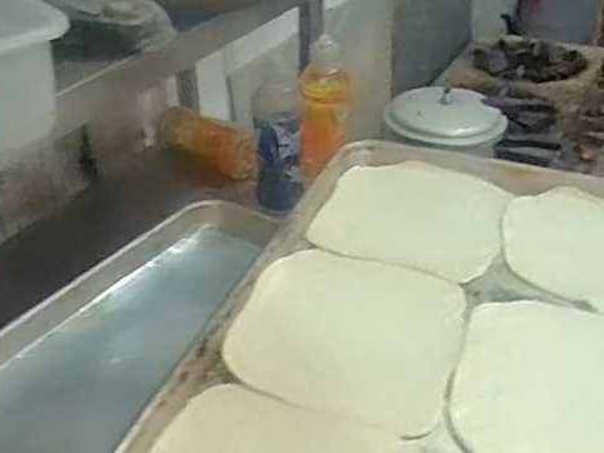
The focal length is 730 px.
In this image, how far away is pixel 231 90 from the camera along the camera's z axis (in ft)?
4.748

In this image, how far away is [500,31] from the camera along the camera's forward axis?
2.779 m

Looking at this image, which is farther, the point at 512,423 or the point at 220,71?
the point at 220,71

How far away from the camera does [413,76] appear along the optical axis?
2265 millimetres

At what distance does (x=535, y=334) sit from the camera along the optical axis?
599 mm

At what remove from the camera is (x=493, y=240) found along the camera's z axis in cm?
71.5

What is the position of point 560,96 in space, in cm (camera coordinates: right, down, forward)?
(79.7, -39.9, 230.1)

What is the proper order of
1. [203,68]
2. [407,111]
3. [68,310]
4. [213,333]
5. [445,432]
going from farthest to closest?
[407,111], [203,68], [68,310], [213,333], [445,432]

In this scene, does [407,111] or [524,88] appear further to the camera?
[524,88]

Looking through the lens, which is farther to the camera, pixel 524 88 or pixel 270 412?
pixel 524 88

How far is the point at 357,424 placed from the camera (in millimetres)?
535

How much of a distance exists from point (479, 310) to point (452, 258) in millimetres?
81

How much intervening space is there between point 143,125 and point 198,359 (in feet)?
2.345

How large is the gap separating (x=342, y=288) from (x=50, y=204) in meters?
0.587

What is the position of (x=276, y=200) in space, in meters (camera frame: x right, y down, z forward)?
(-0.035, -0.035, 1.009)

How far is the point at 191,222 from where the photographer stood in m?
0.807

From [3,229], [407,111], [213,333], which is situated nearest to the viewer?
[213,333]

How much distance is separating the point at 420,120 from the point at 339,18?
1.141ft

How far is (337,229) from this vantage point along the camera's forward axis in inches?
29.29

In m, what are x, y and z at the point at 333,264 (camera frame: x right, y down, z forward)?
(0.030, 0.036, 0.699)

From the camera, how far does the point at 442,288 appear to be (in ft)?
2.159

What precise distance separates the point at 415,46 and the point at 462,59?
293mm

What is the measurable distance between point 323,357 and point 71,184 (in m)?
0.647
